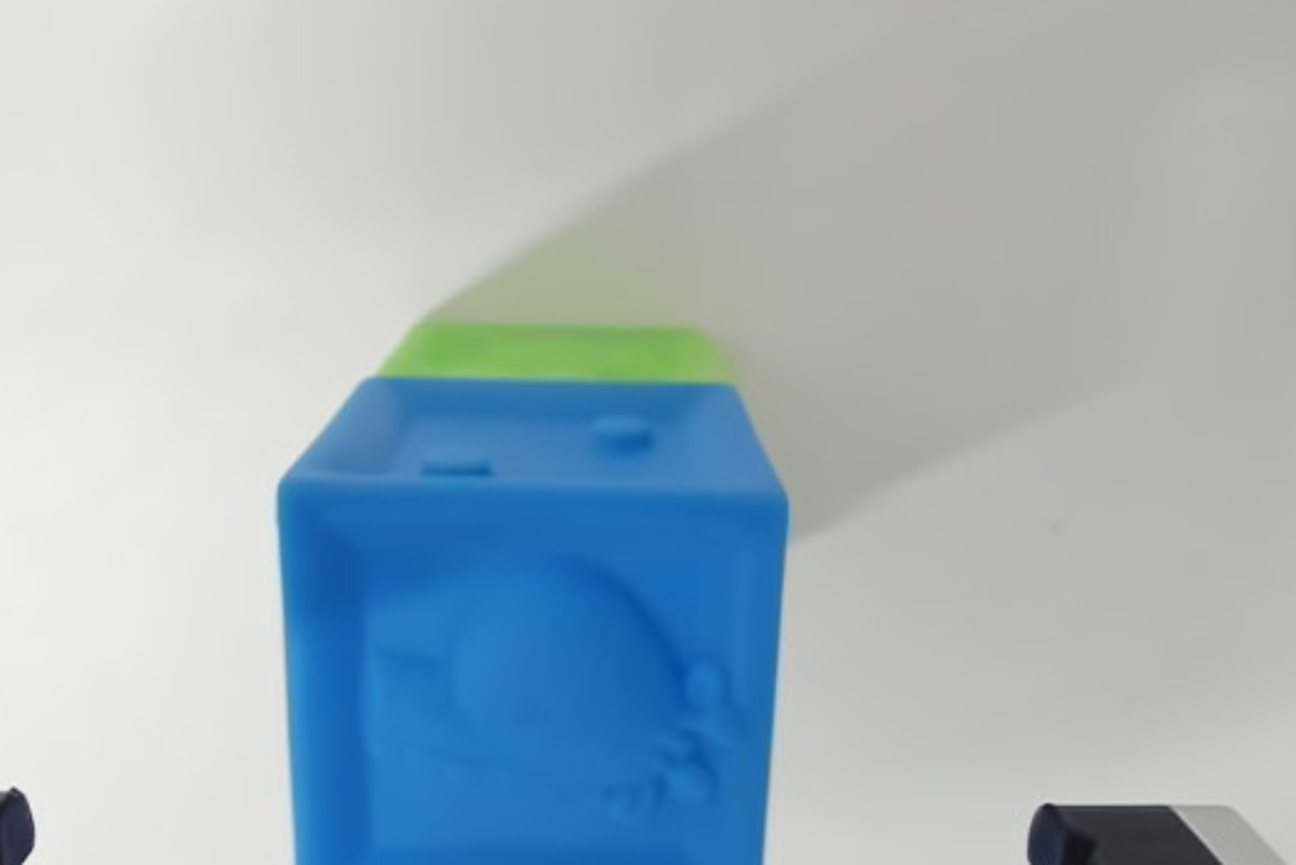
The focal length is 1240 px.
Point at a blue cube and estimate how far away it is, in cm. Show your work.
Position in the image: (533, 570)
Endpoints: (286, 642), (773, 653)
Size in the image = √((773 − 286)² + (653 − 642)²) = 487 px
True size ≈ 5.3 cm
Distance = focal length × true size / size in the image = 1240 × 5.3 / 487 = 13.5 cm
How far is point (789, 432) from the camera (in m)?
0.236
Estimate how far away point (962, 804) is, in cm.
25.9
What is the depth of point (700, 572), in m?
0.134
